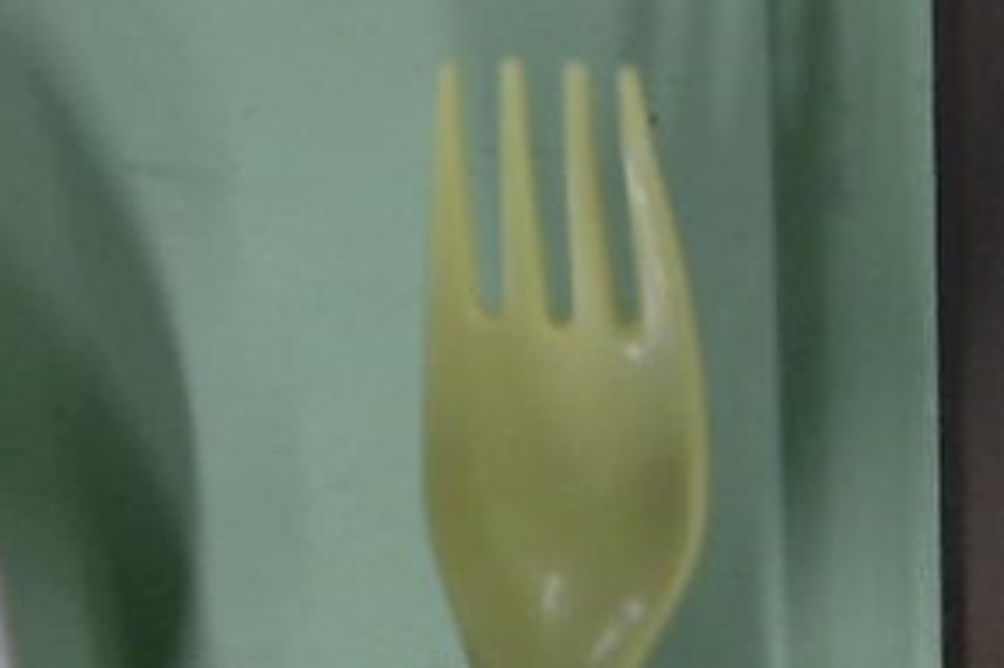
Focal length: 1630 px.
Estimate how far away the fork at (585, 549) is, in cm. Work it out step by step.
Actual span: about 2.4 cm
Opposite edges: (435, 549), (697, 549)
Apparent span = 697 - 435 = 262 px
Depth = focal length * actual span / apparent span = 1630 * 2.4 / 262 = 14.9 cm
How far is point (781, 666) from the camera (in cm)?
18.9
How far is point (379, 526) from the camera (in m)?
0.19
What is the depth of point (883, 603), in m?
0.18
